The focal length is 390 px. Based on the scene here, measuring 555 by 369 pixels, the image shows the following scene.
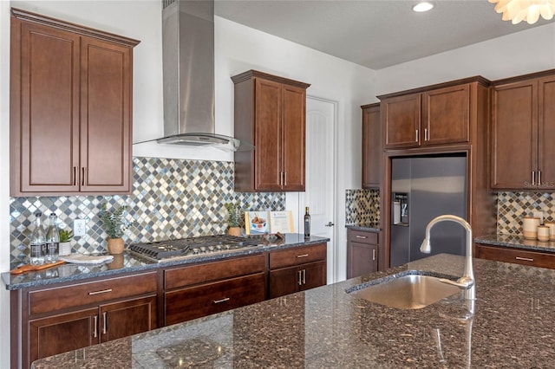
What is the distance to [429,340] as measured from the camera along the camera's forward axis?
45.0 inches

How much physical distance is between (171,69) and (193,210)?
117cm

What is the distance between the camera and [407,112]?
4.08m

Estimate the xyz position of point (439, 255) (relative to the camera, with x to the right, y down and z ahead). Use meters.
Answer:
(1.08, 0.48, 2.57)

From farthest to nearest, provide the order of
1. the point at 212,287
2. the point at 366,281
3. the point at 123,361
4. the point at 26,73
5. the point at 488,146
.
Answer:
the point at 488,146
the point at 212,287
the point at 26,73
the point at 366,281
the point at 123,361

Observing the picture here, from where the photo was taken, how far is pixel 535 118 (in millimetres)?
3480

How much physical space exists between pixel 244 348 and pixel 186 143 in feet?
7.65

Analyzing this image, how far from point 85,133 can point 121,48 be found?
635 millimetres

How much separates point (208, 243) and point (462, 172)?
2.43 metres

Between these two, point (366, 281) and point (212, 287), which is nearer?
point (366, 281)

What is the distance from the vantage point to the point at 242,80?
3494mm

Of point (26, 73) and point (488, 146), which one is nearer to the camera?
point (26, 73)

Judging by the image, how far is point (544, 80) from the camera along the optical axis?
3428 mm

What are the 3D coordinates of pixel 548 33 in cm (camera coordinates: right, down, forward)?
(259, -144, 368)

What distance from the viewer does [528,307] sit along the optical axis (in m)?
1.46

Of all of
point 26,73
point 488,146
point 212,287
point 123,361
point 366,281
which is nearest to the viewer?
point 123,361

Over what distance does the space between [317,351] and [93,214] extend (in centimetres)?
222

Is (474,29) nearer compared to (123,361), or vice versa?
(123,361)

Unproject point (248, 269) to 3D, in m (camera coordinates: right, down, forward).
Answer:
(-0.22, 0.64, 2.91)

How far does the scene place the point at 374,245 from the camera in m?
4.36

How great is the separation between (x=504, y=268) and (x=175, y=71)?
2.59 meters

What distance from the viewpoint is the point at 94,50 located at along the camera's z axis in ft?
8.16

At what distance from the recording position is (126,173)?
2.64 m
